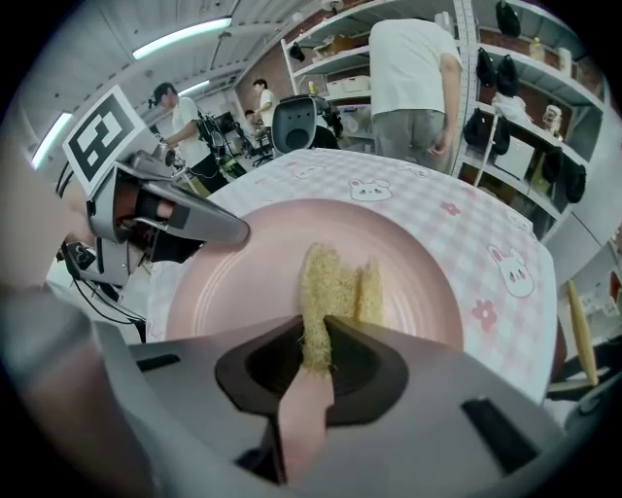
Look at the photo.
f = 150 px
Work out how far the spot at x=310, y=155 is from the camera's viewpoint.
450mm

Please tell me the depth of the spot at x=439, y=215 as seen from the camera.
185mm

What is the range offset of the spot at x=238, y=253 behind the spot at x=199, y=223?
48mm

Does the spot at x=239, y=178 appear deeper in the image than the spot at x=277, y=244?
yes

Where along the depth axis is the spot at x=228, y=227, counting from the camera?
128mm

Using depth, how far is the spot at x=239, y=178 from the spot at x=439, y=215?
561mm

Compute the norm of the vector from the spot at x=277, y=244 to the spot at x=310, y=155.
422mm

